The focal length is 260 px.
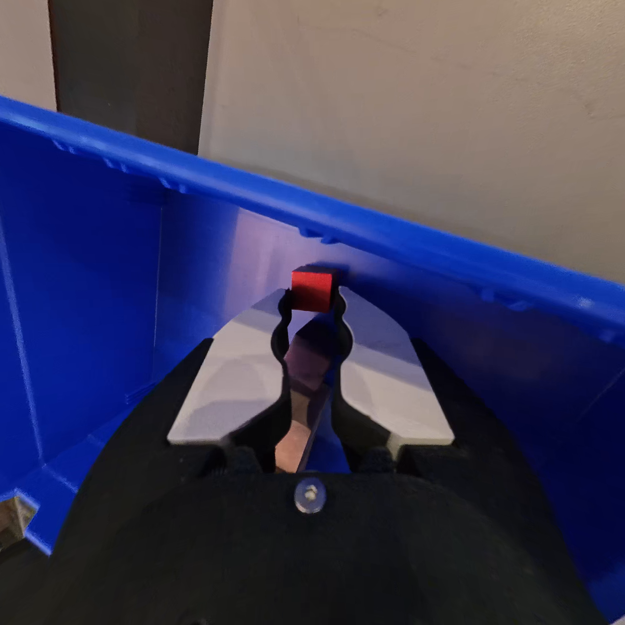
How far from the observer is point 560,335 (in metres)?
0.121

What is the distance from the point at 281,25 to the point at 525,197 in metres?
0.136

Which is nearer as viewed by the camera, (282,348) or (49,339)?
(282,348)

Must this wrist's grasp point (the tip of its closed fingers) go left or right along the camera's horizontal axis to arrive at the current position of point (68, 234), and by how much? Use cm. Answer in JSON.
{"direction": "left", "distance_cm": 12.6}

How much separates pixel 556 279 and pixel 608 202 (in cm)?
11.7

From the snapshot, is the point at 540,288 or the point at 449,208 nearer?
the point at 540,288

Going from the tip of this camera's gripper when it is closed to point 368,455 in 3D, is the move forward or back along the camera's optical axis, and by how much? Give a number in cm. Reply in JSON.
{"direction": "back", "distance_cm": 8.5}

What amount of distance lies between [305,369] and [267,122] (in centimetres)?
13.3

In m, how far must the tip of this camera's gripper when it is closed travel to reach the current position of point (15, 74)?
0.266

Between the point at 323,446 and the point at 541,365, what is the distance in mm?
140

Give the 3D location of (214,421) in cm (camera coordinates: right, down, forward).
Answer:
(-2.5, 2.7, 6.6)

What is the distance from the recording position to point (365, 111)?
0.122 metres

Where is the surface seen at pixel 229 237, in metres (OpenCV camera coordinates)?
(-0.052, -0.047, 0.166)

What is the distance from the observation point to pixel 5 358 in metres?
0.134

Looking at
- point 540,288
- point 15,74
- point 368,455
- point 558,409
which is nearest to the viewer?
point 540,288

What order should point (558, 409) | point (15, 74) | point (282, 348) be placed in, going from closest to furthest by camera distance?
1. point (282, 348)
2. point (558, 409)
3. point (15, 74)

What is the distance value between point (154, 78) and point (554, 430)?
291mm

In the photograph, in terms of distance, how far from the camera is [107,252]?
156 millimetres

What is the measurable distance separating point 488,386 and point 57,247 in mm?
234

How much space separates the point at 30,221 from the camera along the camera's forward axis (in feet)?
0.395

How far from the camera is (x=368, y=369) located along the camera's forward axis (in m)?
0.080

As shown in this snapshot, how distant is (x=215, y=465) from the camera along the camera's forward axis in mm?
61

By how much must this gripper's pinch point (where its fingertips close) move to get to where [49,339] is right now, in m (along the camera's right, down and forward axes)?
(-0.148, 0.025, 0.005)

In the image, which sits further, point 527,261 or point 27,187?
point 27,187

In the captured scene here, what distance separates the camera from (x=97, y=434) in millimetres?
199

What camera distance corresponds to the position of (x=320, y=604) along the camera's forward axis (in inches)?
1.48

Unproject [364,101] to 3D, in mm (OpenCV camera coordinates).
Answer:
(24, -97, 121)
